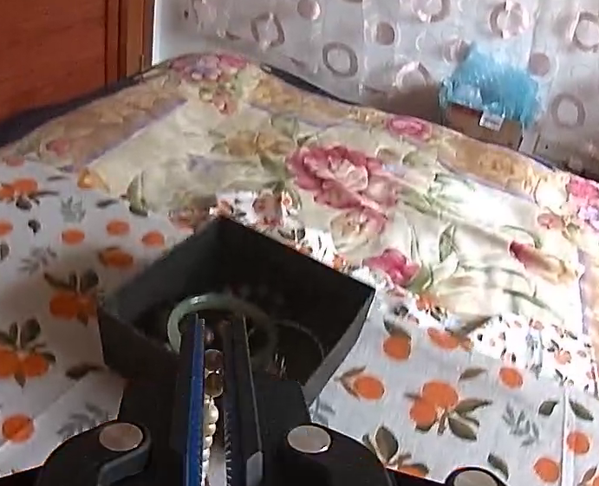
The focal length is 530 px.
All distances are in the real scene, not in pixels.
[INFO] est. distance the point at (x=453, y=157) to the point at (x=44, y=389): 3.9 feet
[INFO] measured depth of the point at (x=110, y=84): 4.3 feet
[INFO] the point at (x=44, y=389)-to-point at (x=513, y=172) depth gap: 3.2 feet
[INFO] the point at (x=453, y=157)/the point at (x=214, y=163) closer to camera: the point at (x=214, y=163)
